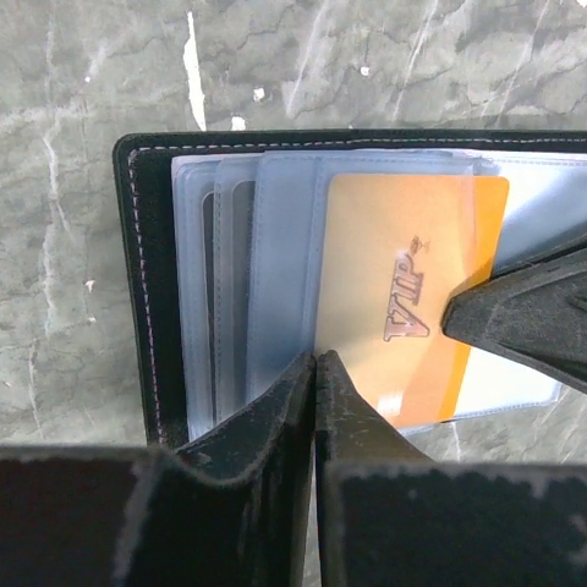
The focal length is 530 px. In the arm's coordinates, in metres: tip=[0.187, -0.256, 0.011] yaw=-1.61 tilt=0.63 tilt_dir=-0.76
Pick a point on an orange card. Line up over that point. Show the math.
Orange card: at (393, 268)
Going straight down, the gripper lands at: (296, 338)
Offset right in the picture ≈ 0.025 m
Offset up in the picture ≈ 0.023 m
Picture right, in the arm's axes = (cos(yaw), sin(yaw)) = (cos(-1.61), sin(-1.61)) = (-0.039, -0.999)
Picture up, in the arm's axes = (-sin(yaw), cos(yaw)) = (0.999, -0.039)
Move = offset right × picture right + offset up × picture up = 0.025 × (-0.039, -0.999) + 0.023 × (0.999, -0.039) = (0.022, -0.026) m
Goal = tip + move = (0.187, -0.256) + (0.022, -0.026) = (0.209, -0.282) m
Distance to move = √(0.022² + (-0.026)²) = 0.034 m
Already lined up (within 0.02 m)? 0.034 ≥ 0.02, so no
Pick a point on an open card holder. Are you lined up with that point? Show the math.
Open card holder: at (143, 283)
Going straight down, the gripper lands at: (296, 338)
Offset right in the picture ≈ -0.041 m
Offset up in the picture ≈ 0.026 m
Picture right, in the arm's axes = (cos(yaw), sin(yaw)) = (cos(-1.61), sin(-1.61)) = (-0.039, -0.999)
Picture up, in the arm's axes = (-sin(yaw), cos(yaw)) = (0.999, -0.039)
Move = offset right × picture right + offset up × picture up = -0.041 × (-0.039, -0.999) + 0.026 × (0.999, -0.039) = (0.028, 0.040) m
Goal = tip + move = (0.187, -0.256) + (0.028, 0.040) = (0.215, -0.216) m
Distance to move = √(0.028² + 0.040²) = 0.049 m
Lined up (within 0.02 m)? 0.049 ≥ 0.02, so no
